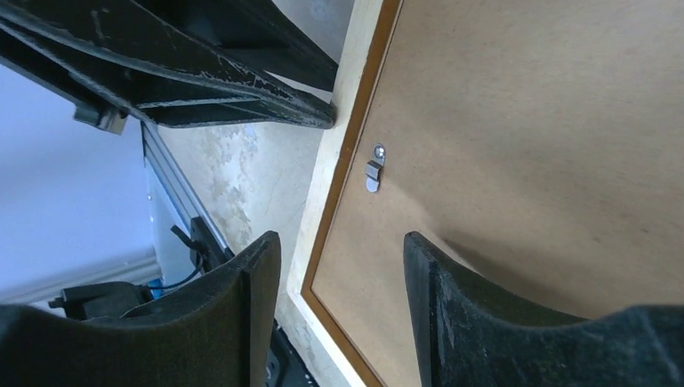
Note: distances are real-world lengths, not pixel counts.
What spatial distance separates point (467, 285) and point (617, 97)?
6.2cm

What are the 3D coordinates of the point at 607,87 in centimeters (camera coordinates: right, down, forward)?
(6.8, -2.7, 9.8)

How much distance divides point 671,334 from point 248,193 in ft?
1.01

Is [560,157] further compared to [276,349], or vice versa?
[276,349]

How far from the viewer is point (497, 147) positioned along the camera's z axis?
0.415 feet

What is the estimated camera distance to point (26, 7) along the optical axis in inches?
3.48

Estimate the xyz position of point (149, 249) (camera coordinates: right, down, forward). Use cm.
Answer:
(-34.9, 10.2, 70.1)

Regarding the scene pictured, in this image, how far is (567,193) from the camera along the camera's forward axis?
112 millimetres

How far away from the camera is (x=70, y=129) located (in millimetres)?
487

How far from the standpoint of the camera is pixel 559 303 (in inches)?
4.76

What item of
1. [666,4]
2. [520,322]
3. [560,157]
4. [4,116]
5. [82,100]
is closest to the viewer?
[520,322]

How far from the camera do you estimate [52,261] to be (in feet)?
1.95

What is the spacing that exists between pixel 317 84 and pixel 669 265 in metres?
0.14

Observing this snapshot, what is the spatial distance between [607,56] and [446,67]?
5.0 cm

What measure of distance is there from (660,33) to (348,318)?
0.19 m

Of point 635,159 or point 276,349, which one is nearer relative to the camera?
point 635,159

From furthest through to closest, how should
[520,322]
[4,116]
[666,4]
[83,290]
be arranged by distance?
[4,116]
[83,290]
[666,4]
[520,322]

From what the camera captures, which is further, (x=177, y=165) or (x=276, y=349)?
(x=177, y=165)

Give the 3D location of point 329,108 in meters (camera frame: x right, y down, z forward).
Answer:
(-0.006, -0.038, 0.174)

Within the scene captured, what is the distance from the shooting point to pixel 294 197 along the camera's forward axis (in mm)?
261

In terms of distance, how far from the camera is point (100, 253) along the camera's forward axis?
2.108ft

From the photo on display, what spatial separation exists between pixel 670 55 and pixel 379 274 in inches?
5.51

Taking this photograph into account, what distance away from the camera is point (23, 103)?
43.7cm
